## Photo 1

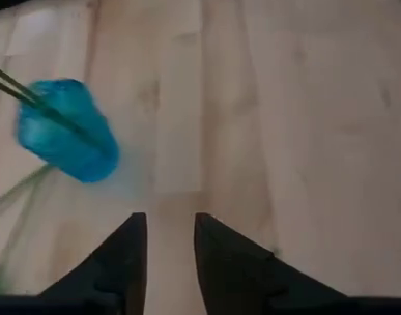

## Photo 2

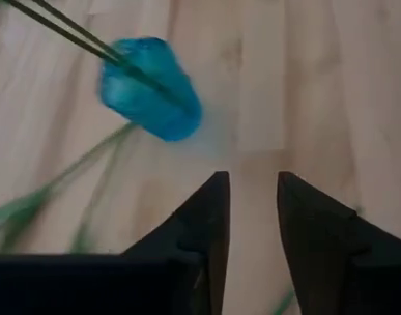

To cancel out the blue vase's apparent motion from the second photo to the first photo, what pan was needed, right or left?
left
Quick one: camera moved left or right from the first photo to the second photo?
left
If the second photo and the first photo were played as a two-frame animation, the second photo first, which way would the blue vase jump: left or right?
left
